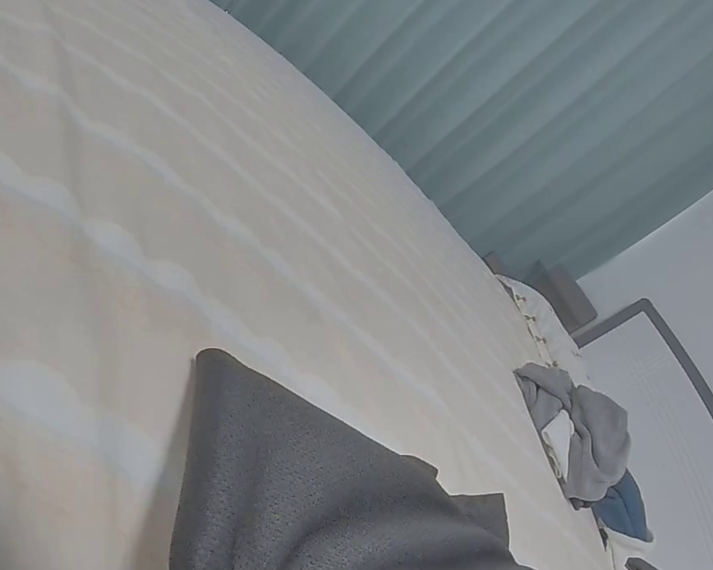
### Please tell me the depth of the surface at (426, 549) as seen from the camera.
16.8 centimetres.

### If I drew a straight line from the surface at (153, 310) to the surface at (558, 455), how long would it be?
63.6 centimetres.

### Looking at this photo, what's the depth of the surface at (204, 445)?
11.1 centimetres.

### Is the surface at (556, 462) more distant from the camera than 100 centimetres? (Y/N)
N.

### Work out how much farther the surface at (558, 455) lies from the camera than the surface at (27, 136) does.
45.9 centimetres.

